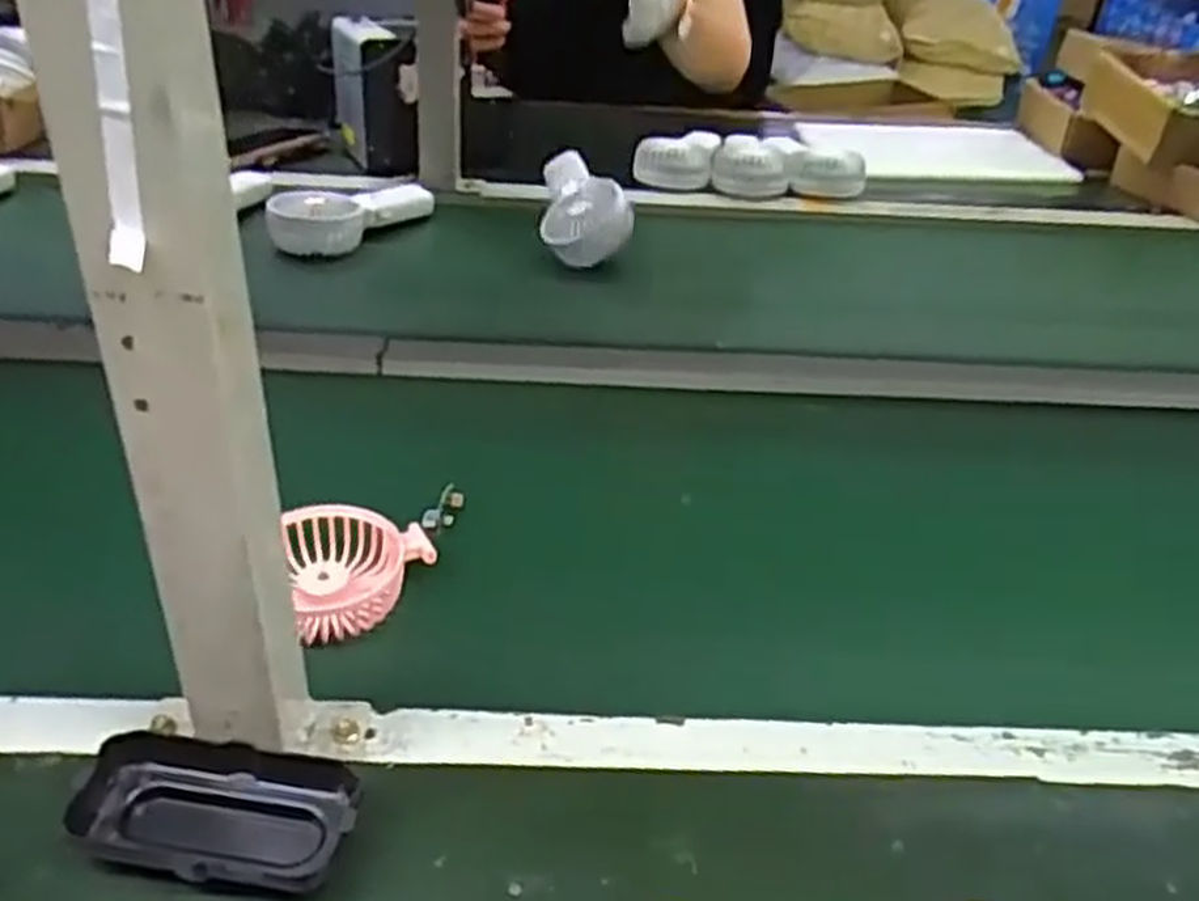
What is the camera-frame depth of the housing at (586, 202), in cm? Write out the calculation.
Opposite edges: (574, 150), (574, 269)
Actual size across the view ≈ 12.0 cm
Apparent size = 269 − 150 = 119 px
Focal length ≈ 1030 px
Depth = focal length × actual size ÷ apparent size = 1030 × 12.0 ÷ 119 = 103.9 cm
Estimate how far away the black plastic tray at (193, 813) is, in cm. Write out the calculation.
Opposite edges: (79, 791), (344, 835)
Actual size across the view ≈ 11.0 cm
Apparent size = √((344 − 79)² + (835 − 791)²) = 269 px
Depth = focal length × actual size ÷ apparent size = 1030 × 11.0 ÷ 269 = 42.1 cm
